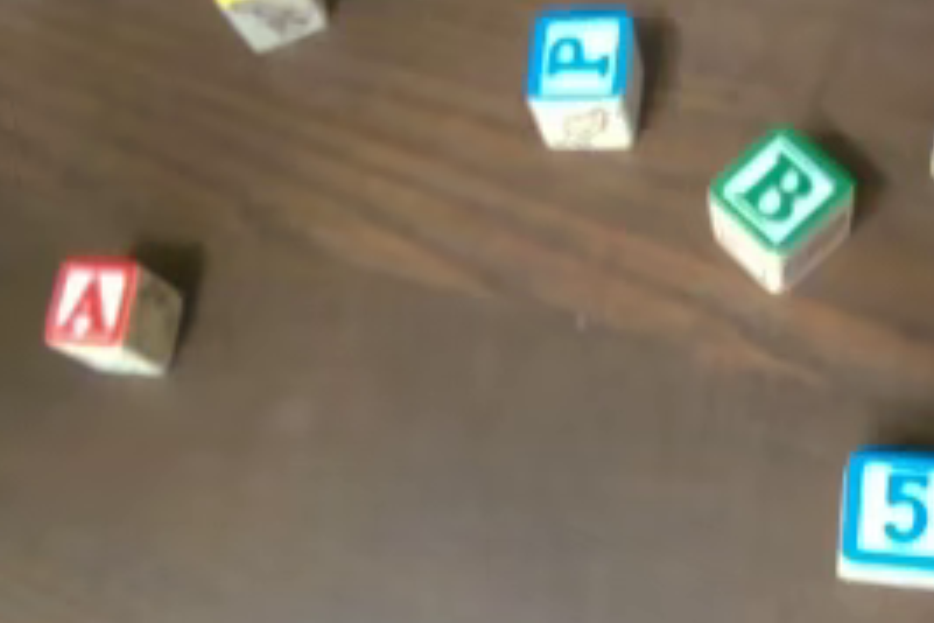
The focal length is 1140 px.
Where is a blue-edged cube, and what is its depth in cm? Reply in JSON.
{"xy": [907, 491], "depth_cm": 29.0}
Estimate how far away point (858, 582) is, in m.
0.317
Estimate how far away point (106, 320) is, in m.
0.363
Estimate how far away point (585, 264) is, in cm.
35.8
